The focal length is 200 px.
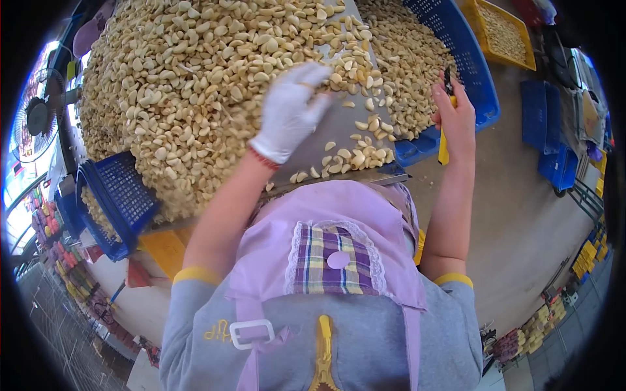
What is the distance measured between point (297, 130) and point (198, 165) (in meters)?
0.229

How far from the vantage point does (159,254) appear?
105.6cm

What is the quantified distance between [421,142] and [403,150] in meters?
0.108

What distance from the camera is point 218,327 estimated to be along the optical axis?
15.2 centimetres

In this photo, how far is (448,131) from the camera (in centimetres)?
23.8

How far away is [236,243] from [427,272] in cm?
34.4

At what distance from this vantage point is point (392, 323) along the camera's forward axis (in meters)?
0.150

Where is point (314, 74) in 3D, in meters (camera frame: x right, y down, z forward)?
(0.001, -0.173, 0.242)

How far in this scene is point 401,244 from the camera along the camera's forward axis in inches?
9.42

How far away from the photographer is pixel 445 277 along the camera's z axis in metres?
0.238

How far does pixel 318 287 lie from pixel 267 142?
7.91 inches

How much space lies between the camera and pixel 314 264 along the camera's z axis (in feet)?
0.552

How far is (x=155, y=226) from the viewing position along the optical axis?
1.536 ft

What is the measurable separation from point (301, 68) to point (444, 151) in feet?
0.903

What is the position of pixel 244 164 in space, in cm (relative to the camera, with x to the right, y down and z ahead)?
(-10.0, -4.9, 27.6)

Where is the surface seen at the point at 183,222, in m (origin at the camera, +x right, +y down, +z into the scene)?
(-0.366, 0.068, 0.474)

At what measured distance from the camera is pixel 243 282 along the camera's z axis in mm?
177

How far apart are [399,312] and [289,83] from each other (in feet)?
0.980
